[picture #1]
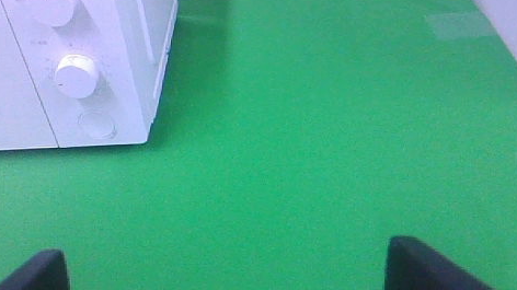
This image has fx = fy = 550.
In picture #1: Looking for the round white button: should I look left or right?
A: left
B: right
A
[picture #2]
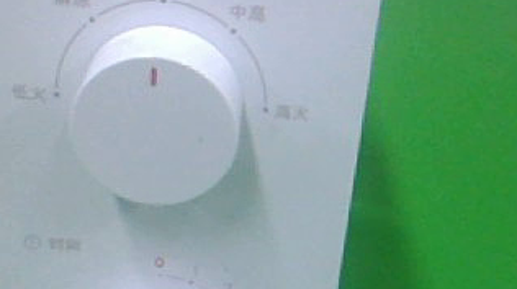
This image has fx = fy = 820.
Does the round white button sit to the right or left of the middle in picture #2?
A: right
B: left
B
